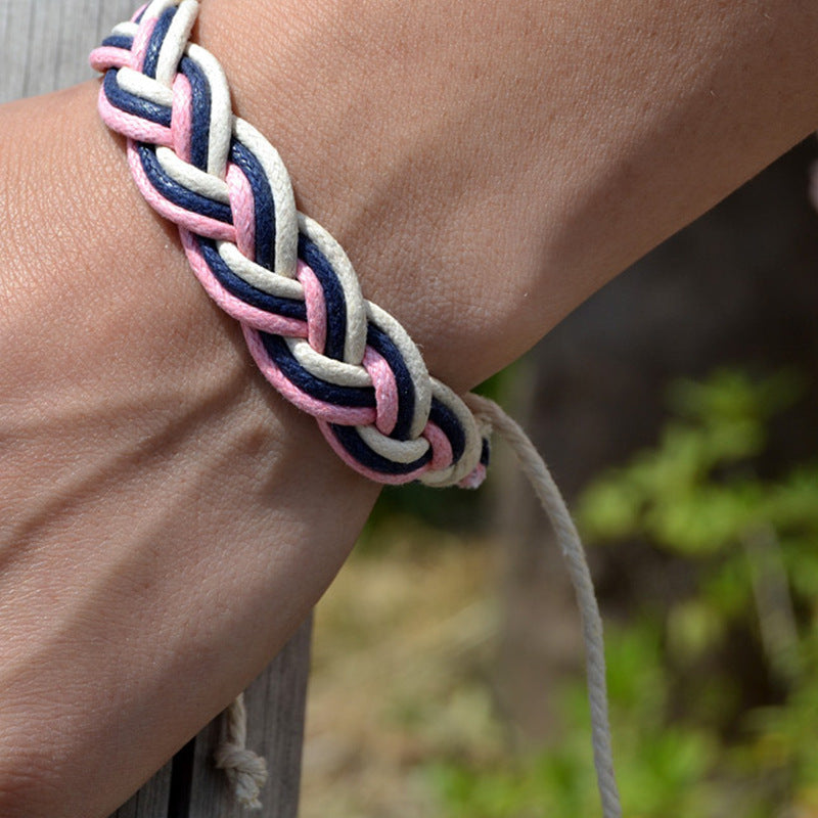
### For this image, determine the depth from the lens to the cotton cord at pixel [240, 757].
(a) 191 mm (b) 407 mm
(a) 191 mm

